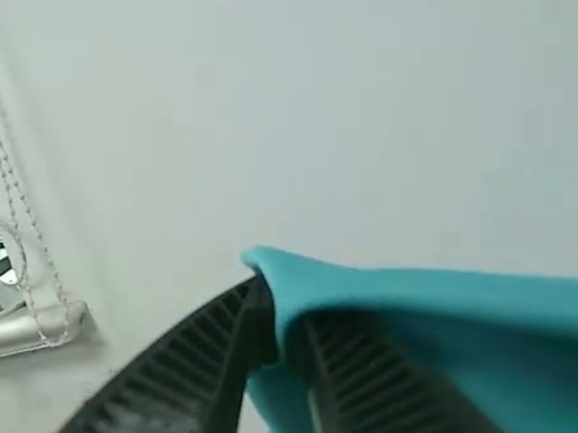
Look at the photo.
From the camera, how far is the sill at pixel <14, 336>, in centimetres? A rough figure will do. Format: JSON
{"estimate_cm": 63}
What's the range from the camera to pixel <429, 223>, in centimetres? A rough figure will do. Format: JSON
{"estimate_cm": 56}
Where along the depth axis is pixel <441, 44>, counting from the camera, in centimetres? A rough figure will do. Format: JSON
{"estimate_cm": 52}
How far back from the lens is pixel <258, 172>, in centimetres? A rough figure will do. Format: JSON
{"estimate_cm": 56}
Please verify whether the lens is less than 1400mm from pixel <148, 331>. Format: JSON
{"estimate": true}
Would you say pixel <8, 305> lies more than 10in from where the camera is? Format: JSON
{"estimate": true}
